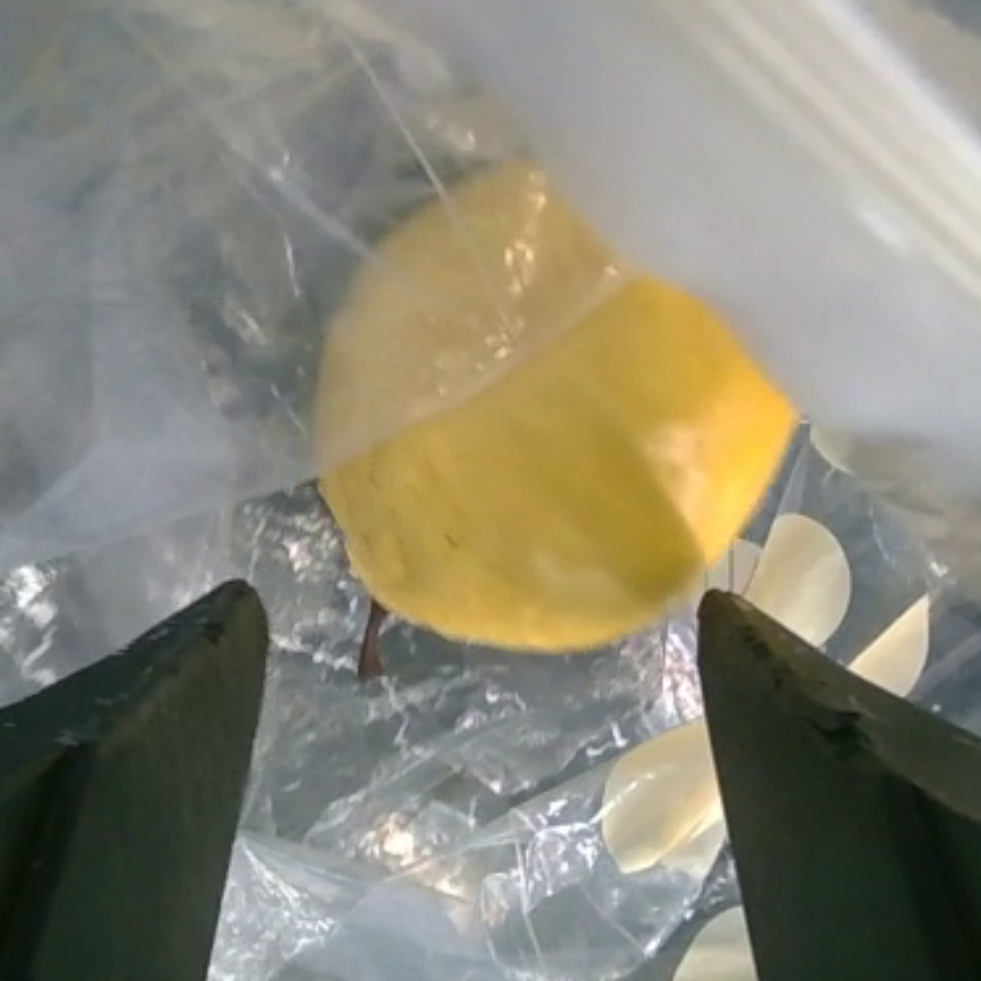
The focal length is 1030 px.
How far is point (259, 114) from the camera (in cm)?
17.1
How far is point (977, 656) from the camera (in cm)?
27.9
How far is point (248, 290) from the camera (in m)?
0.182
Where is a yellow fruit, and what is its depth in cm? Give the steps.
Position in the image: (585, 451)
Endpoints: (387, 603), (650, 278)
Size in the image = √((650 - 387)² + (603 - 278)²) = 418 px
True size ≈ 6.5 cm
Depth = focal length × true size / size in the image = 1030 × 6.5 / 418 = 16.0 cm
